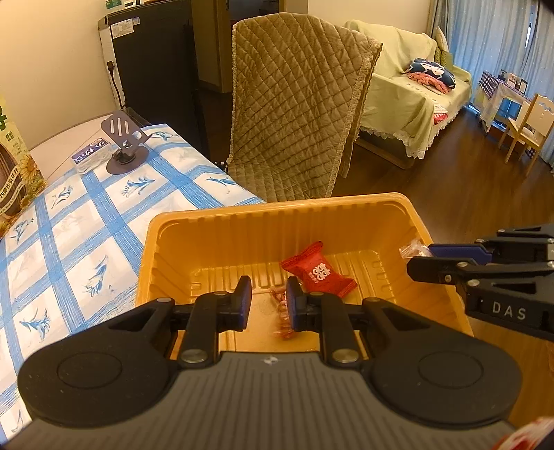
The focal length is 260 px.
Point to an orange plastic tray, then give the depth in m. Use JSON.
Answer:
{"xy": [277, 207], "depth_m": 0.245}

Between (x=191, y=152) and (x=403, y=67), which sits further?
(x=403, y=67)

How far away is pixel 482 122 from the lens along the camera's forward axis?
2348 millimetres

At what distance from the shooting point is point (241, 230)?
0.251 meters

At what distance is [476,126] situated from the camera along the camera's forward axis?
2429mm

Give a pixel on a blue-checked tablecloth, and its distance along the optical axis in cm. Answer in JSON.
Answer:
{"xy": [69, 242], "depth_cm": 28.9}

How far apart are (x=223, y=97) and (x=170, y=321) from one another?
8.906 ft

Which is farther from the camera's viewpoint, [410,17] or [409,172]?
[410,17]

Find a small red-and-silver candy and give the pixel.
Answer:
(282,312)

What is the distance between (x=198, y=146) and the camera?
3.323ft

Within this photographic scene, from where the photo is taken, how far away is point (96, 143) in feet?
1.333

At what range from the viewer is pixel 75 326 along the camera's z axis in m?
0.212

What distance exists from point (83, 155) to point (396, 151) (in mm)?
1776

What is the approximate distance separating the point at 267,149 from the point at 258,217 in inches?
23.94

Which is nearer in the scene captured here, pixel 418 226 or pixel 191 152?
pixel 418 226

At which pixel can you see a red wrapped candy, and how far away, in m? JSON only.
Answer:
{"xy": [316, 270], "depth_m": 0.241}

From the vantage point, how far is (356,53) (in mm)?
473

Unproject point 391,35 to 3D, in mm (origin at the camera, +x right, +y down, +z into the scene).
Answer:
(1065, -1605, 1656)

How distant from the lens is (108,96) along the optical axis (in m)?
0.870

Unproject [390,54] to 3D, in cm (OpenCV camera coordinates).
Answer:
(101.9, -139.5, 169.4)

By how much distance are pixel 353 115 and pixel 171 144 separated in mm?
435
